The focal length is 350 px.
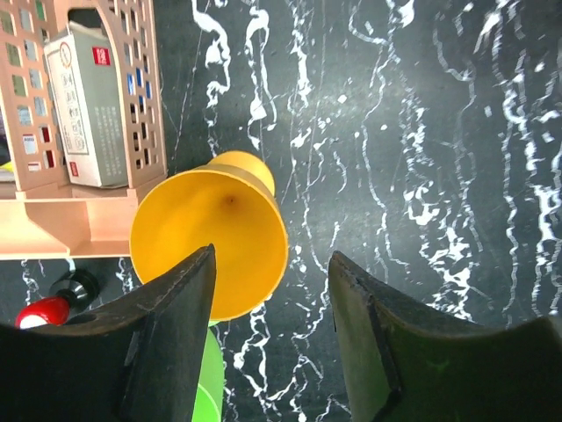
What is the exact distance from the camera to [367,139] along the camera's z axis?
33.2 centimetres

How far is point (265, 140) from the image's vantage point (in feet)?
1.078

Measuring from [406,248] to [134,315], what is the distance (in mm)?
332

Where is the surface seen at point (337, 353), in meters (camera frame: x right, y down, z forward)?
(0.072, 0.160, 0.390)

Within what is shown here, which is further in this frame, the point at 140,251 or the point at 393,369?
the point at 140,251

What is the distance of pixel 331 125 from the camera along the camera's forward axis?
0.327m

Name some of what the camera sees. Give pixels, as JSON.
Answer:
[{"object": "standing yellow wine glass", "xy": [211, 233]}]

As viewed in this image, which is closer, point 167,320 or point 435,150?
point 167,320

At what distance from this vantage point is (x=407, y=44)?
12.28 inches

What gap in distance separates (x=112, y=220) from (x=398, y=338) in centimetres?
33.0

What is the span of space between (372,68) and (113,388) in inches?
12.86

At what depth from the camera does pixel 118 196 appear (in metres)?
0.252

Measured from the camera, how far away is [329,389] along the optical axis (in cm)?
40.2

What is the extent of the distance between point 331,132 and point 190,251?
0.180 metres

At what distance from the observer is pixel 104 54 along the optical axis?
26.1 centimetres

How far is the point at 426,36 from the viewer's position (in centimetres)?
31.1

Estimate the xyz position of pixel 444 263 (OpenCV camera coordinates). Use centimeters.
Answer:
(18.2, 5.4, 36.7)

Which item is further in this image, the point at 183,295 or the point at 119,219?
the point at 119,219
